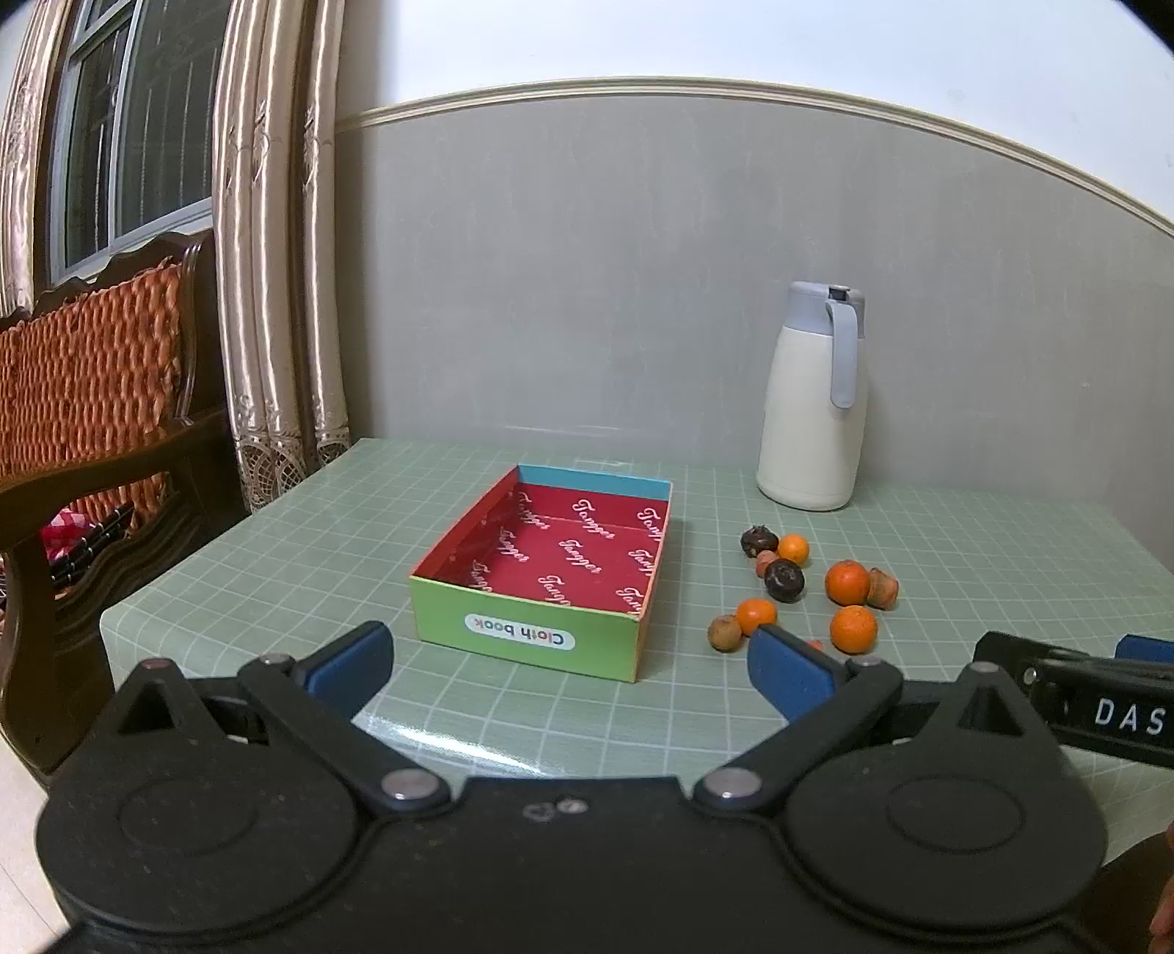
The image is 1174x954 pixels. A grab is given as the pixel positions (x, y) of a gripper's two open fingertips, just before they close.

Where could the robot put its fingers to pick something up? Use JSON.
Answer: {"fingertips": [[753, 595], [812, 580]]}

